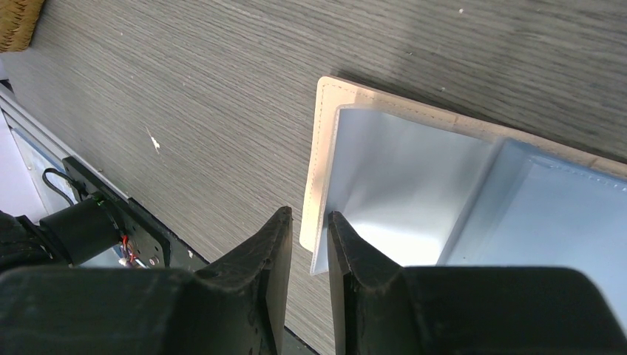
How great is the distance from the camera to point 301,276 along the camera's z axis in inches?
8.80

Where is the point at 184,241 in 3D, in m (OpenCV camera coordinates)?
(-0.128, 0.061, 0.311)

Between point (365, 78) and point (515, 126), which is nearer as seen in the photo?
point (515, 126)

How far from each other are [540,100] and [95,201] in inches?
16.15

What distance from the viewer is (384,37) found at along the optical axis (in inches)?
4.87

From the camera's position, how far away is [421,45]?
0.384 ft

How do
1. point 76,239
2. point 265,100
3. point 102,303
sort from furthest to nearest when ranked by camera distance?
point 76,239 > point 265,100 > point 102,303

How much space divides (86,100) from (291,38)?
0.26 meters

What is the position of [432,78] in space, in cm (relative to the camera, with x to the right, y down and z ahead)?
(4.4, -3.8, 12.0)

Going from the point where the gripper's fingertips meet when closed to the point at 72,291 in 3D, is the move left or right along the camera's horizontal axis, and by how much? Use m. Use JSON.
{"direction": "left", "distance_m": 0.022}

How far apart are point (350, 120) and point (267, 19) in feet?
0.22

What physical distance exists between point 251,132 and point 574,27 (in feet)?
0.49

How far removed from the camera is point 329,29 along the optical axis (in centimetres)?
13.5

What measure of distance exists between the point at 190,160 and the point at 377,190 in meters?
0.16

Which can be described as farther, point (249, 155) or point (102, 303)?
point (249, 155)

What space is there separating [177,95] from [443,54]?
173 mm

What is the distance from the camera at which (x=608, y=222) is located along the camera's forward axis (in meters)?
0.10

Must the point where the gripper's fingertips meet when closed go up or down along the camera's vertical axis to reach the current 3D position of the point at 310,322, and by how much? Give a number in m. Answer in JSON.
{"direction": "down", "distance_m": 0.093}

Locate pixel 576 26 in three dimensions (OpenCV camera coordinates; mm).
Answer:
(76, -44, 92)

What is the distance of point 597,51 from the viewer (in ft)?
0.30

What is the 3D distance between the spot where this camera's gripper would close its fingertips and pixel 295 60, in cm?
7.3

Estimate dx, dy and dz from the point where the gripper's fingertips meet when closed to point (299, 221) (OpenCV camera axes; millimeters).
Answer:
(-7, 10, 51)

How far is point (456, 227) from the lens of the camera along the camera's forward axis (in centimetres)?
13.0

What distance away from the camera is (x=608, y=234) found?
101 millimetres

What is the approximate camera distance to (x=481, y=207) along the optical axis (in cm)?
12.1

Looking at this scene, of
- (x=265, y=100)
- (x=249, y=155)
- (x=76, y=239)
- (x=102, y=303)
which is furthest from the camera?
(x=76, y=239)

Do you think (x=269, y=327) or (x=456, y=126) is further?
(x=456, y=126)
